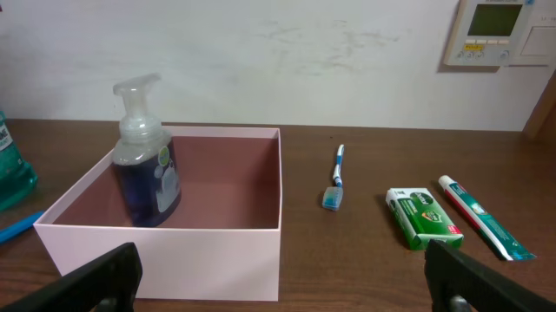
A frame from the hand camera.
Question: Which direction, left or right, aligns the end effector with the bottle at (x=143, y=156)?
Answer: Left.

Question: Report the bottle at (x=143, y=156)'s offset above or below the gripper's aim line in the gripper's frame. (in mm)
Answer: Down: 54 mm.

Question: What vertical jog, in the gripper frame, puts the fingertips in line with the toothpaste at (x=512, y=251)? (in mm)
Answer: Down: 154 mm.

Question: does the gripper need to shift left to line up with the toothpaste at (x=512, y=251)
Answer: No.

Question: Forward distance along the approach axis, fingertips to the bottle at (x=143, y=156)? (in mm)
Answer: Approx. 197 mm.

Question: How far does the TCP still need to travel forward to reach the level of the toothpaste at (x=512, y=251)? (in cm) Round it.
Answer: Approx. 17 cm.

